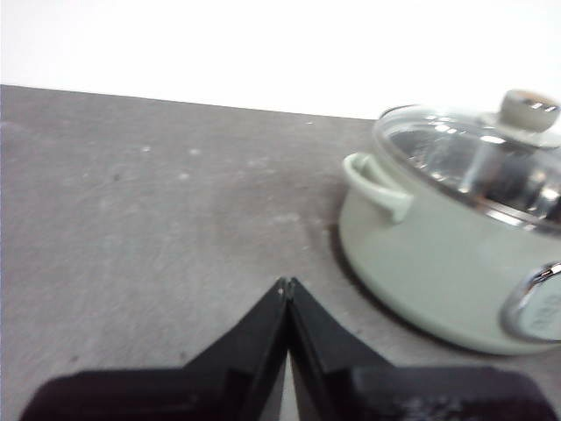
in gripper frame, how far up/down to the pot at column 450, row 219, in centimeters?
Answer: Down 3.5 centimeters
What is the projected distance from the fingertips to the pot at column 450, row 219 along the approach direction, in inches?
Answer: About 6.0 inches
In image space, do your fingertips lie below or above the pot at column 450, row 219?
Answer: Below
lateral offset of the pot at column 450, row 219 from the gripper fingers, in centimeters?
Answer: Right 11.8 centimeters
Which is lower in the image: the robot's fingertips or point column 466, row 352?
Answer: Point column 466, row 352
